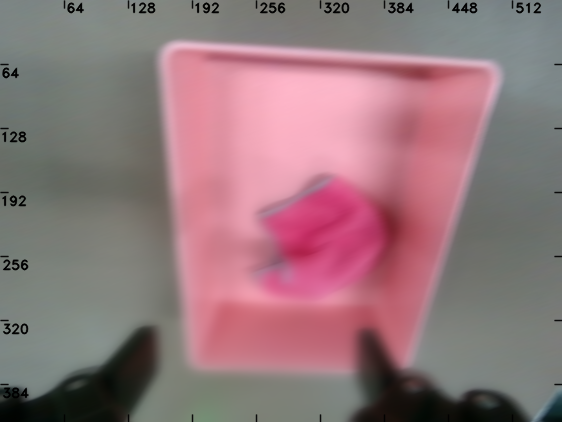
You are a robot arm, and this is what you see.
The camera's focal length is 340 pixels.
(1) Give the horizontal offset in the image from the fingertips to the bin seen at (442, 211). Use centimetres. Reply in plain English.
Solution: 16.0 cm to the right.
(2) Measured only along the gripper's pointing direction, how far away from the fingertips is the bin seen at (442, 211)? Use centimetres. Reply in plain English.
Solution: 15.5 cm from the fingertips.
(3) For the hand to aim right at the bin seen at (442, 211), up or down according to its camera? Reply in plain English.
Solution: That's a move up.
